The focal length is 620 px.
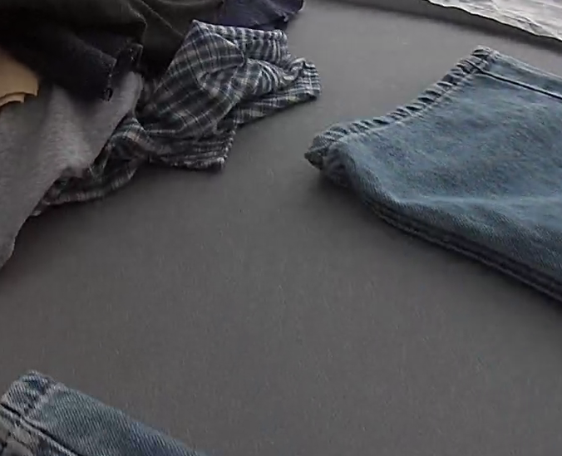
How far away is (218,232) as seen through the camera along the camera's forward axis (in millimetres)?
346

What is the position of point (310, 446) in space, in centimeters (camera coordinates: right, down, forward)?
(1.0, 8.6, 23.4)

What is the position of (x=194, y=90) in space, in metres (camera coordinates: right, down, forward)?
(-0.057, -0.088, 0.385)

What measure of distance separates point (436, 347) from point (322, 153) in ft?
0.466

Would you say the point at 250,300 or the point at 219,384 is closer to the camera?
the point at 219,384

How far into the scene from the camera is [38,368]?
0.285 meters

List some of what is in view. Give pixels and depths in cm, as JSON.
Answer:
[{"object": "grey table", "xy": [274, 343], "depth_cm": 27.8}]

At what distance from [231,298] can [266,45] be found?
216 mm

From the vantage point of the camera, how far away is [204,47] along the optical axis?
0.382 metres

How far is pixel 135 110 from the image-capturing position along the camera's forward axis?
0.399 m

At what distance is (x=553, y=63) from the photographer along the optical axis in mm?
490

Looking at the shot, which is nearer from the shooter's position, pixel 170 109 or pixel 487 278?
pixel 487 278

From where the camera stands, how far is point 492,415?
23.4 centimetres

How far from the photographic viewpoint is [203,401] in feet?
0.846

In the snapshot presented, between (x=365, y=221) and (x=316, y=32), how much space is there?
0.981 feet

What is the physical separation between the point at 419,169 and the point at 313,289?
0.355 feet

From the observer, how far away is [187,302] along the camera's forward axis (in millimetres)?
307

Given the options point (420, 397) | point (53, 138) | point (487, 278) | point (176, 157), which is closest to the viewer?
point (420, 397)
